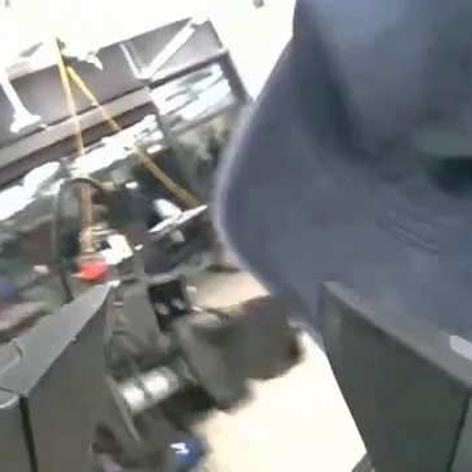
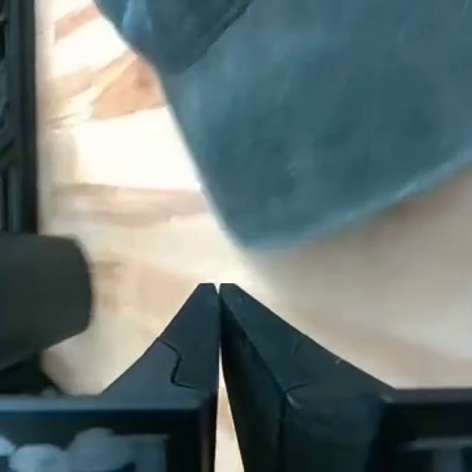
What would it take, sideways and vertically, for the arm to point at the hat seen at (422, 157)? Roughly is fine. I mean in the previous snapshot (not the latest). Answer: 10 centimeters to the right; 2 centimeters up.
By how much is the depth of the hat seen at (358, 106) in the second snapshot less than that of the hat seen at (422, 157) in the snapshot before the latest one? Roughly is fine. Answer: 7 centimeters.
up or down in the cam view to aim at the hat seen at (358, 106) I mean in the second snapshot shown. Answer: Up.
